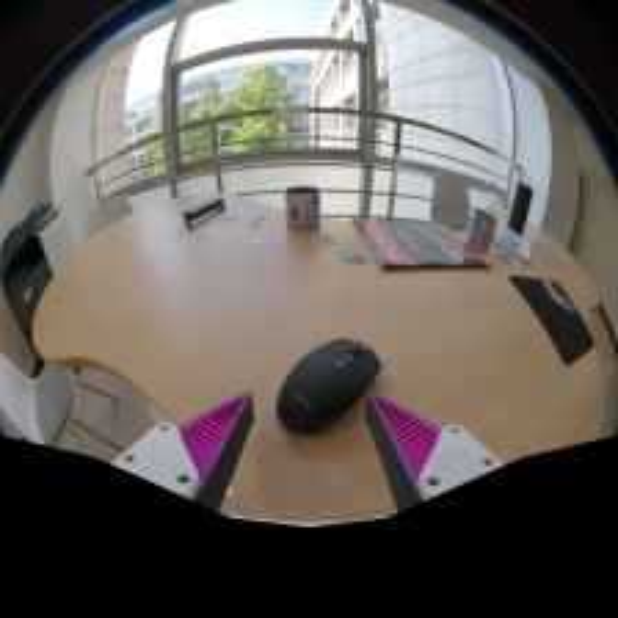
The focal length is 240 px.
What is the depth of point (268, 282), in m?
0.350
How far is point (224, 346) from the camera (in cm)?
26.1
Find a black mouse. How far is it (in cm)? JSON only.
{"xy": [326, 382], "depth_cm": 18.8}
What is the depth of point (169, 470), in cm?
6.2
